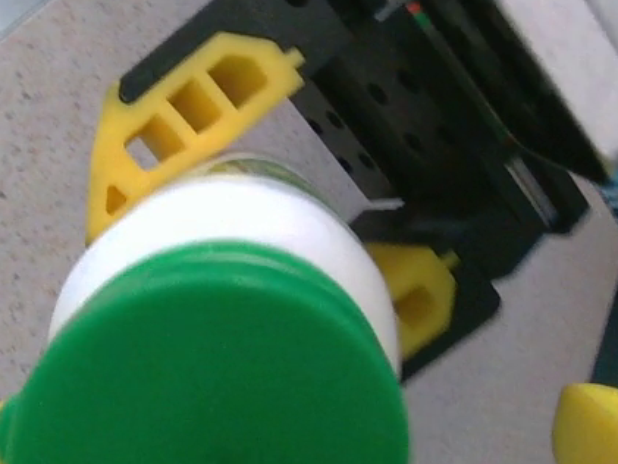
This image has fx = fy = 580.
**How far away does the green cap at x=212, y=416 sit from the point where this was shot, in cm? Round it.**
6

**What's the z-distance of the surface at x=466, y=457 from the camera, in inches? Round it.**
23

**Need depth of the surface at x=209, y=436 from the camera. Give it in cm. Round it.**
6

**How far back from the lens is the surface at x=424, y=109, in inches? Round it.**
5

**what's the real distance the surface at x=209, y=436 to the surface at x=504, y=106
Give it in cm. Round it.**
9

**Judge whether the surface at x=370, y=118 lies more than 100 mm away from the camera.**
yes

